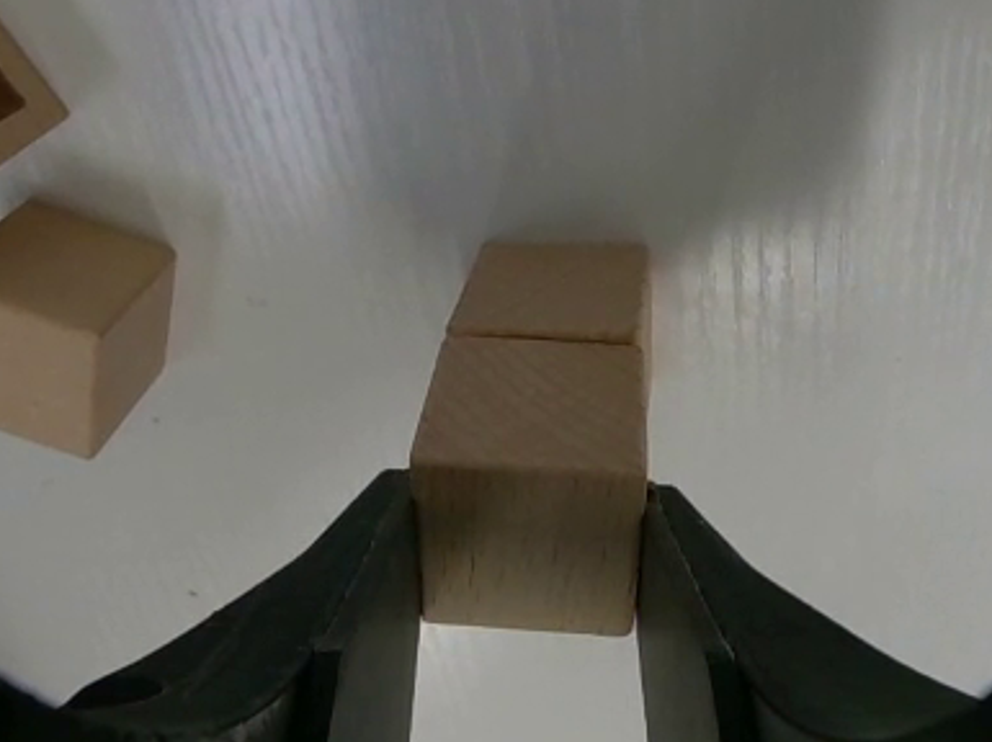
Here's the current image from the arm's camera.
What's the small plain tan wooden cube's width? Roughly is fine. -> 3 cm
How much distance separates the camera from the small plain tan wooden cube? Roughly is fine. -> 13 cm
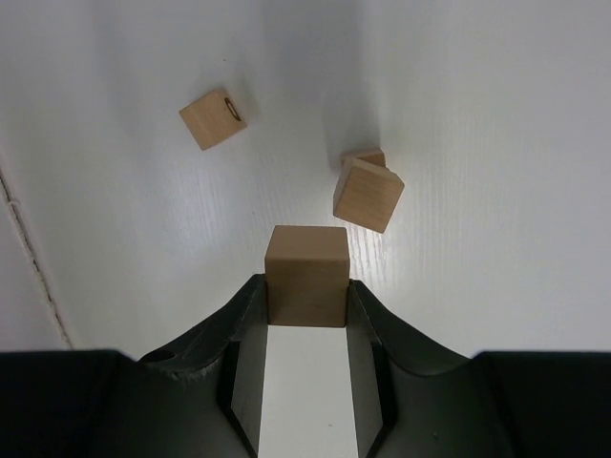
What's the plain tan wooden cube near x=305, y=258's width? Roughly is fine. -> 3 cm
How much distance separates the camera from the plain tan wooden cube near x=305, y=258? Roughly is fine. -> 13 cm
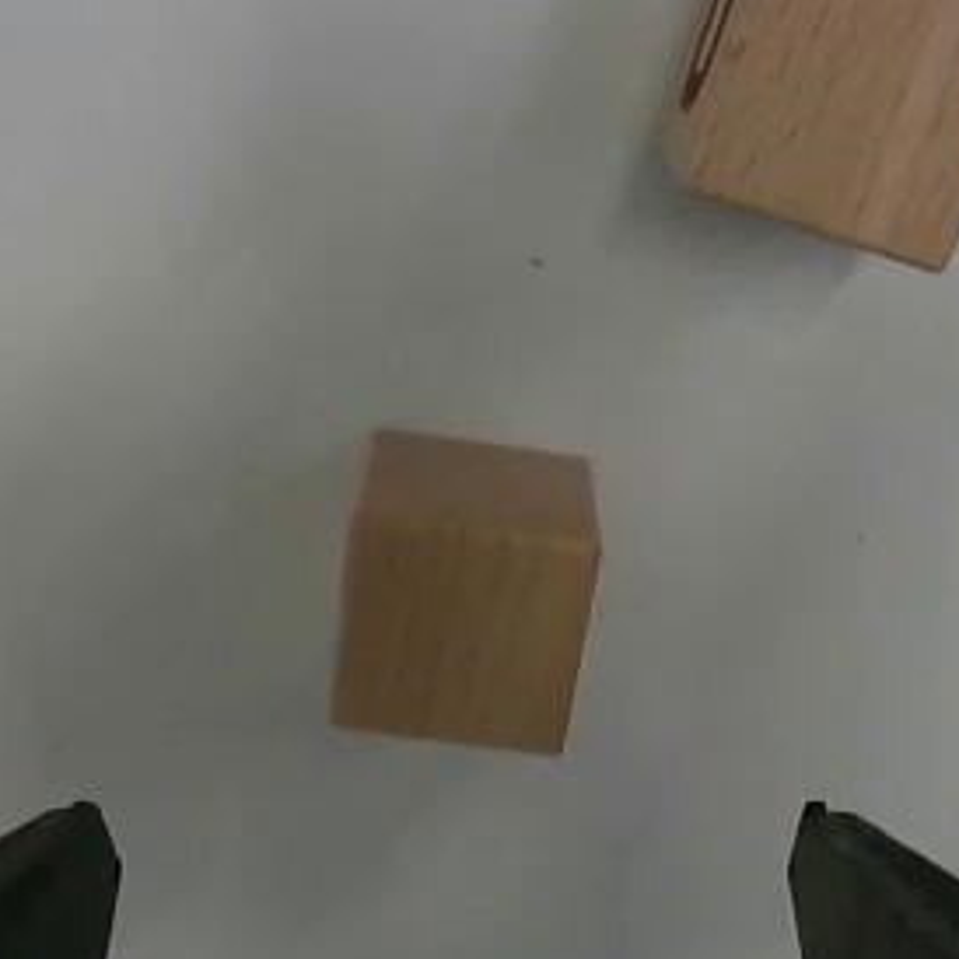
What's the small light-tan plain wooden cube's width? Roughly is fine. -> 3 cm
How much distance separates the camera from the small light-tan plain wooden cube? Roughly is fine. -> 16 cm
